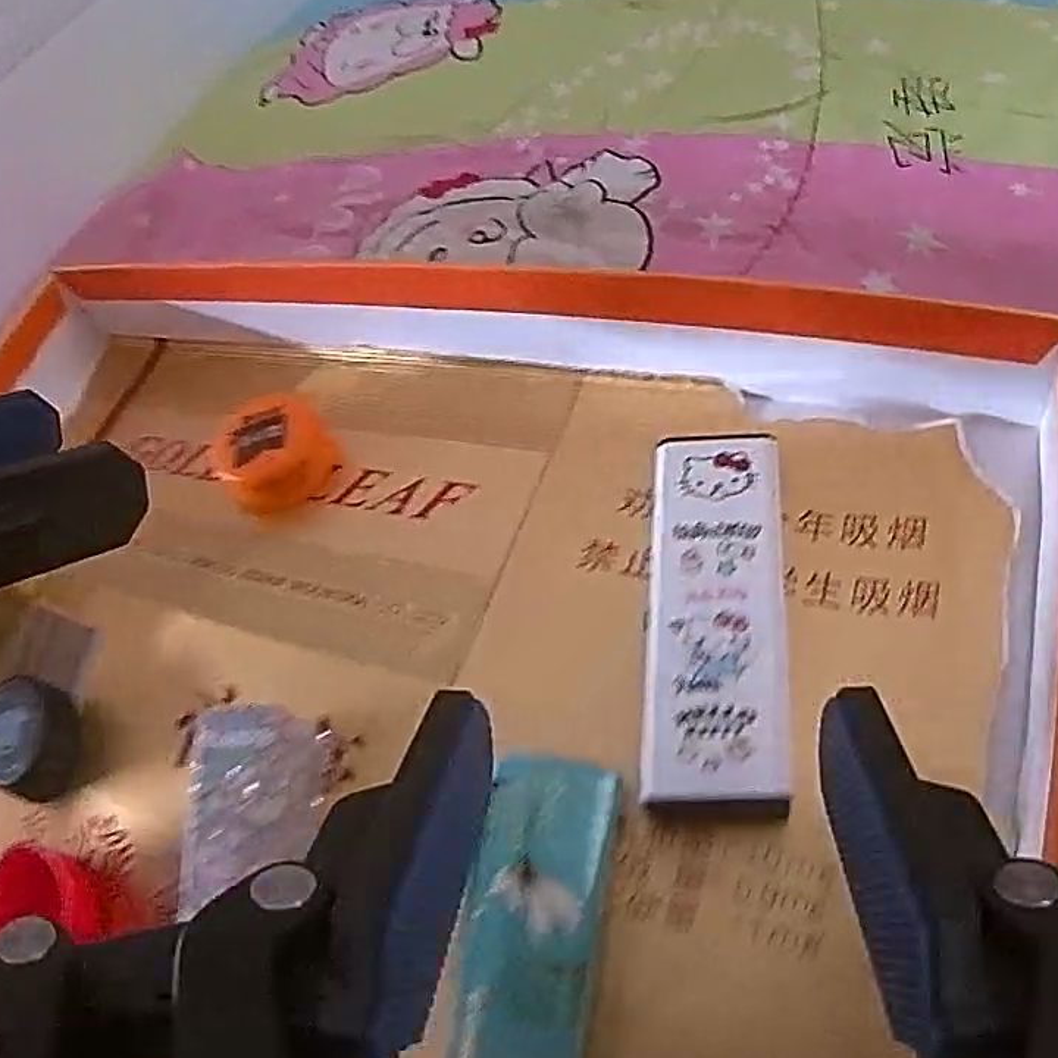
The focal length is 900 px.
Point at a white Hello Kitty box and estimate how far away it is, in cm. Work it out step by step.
Pixel: (714, 612)
Opposite edges: (645, 620), (786, 620)
Apparent size = 786 - 645 = 141 px
Physical size ≈ 2.6 cm
Depth = focal length × physical size / apparent size = 900 × 2.6 / 141 = 16.6 cm
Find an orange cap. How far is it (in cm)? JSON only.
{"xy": [271, 456], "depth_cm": 20.3}
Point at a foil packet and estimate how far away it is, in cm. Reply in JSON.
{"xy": [250, 773], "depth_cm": 14.5}
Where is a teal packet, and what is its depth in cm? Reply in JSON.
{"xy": [525, 964], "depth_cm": 12.9}
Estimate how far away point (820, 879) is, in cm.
14.2
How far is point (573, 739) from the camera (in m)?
0.163
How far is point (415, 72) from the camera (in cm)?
34.8
